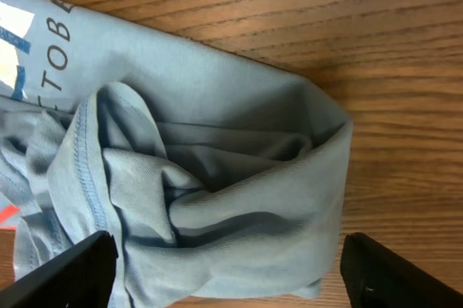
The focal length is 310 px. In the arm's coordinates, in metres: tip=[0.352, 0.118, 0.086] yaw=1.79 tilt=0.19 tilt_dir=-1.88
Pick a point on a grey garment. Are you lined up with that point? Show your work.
Grey garment: pixel (215, 197)
Where the gripper would land: (252, 154)
Gap right in the picture ≈ -0.014 m
Gap up in the picture ≈ -0.013 m
Picture right, in the arm's axes = (cos(yaw), sin(yaw)) = (cos(1.79), sin(1.79)) = (-0.217, 0.976)
Picture up, in the arm's axes = (-sin(yaw), cos(yaw)) = (-0.976, -0.217)
Move = gap right * picture right + gap up * picture up = -0.014 * (-0.217, 0.976) + (-0.013) * (-0.976, -0.217) = (0.016, -0.011) m
Target = tip + move = (0.352, 0.118) + (0.016, -0.011) = (0.368, 0.107) m
Distance to move = sqrt(0.016^2 + (-0.011)^2) = 0.019 m
Lined up (within 0.02 m)? 0.019 < 0.02, so yes
